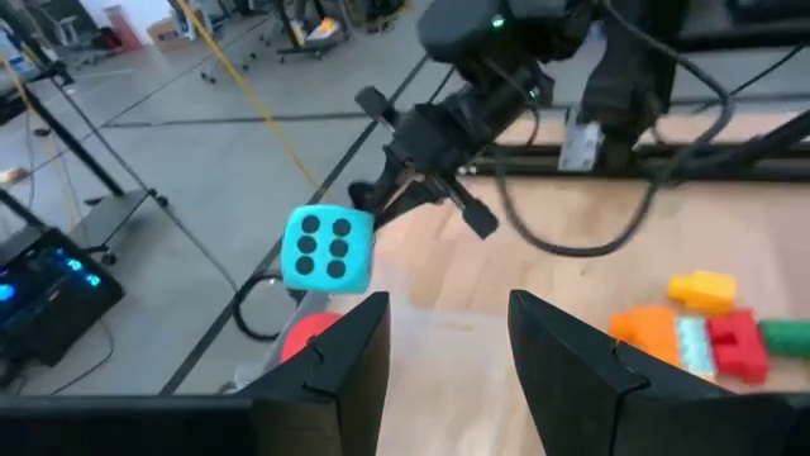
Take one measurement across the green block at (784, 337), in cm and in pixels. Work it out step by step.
Actual span ≈ 3.3 cm
Edge pixels: (784, 321), (784, 355)
Span in pixels = 355 − 321 = 34 px
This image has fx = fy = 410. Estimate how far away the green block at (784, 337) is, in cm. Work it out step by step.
Distance = focal length × actual span ÷ span in pixels = 410 × 3.3 ÷ 34 = 39.8 cm
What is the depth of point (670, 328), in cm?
40.7
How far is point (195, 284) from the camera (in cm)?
211.5
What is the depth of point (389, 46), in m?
3.904
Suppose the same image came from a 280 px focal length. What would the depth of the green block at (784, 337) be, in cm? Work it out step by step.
Distance = focal length × actual span ÷ span in pixels = 280 × 3.3 ÷ 34 = 27.2 cm
